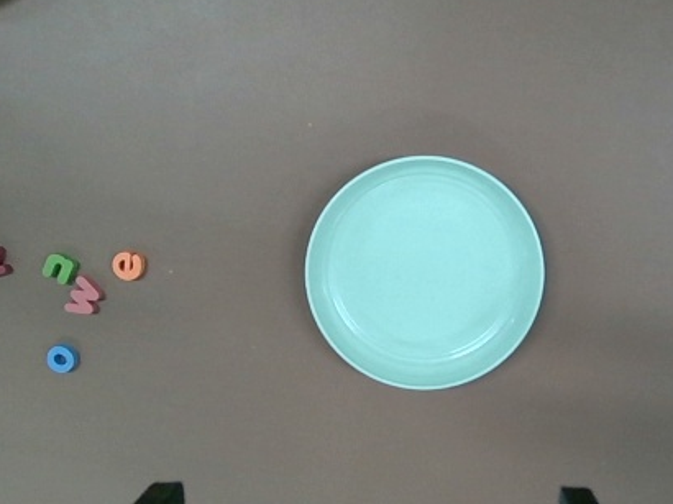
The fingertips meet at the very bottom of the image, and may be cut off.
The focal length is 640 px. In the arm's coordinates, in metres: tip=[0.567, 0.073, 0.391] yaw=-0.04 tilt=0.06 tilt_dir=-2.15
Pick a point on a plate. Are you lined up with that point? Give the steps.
Plate: at (424, 258)
Where the gripper would land: (416, 263)
Offset right in the image: about 0.007 m
Offset up in the image: about 0.005 m
Image right, in the arm's axes = (cos(yaw), sin(yaw)) = (cos(-0.04), sin(-0.04)) = (0.999, -0.040)
Image up, in the arm's axes = (-sin(yaw), cos(yaw)) = (0.040, 0.999)
Move = offset right * image right + offset up * image up = 0.007 * (0.999, -0.040) + 0.005 * (0.040, 0.999) = (0.007, 0.005) m
Goal = tip + move = (0.567, 0.073) + (0.007, 0.005) = (0.574, 0.078) m
Distance to move = sqrt(0.007^2 + 0.005^2) = 0.009 m
Lined up (within 0.02 m)? 0.009 < 0.02, so yes
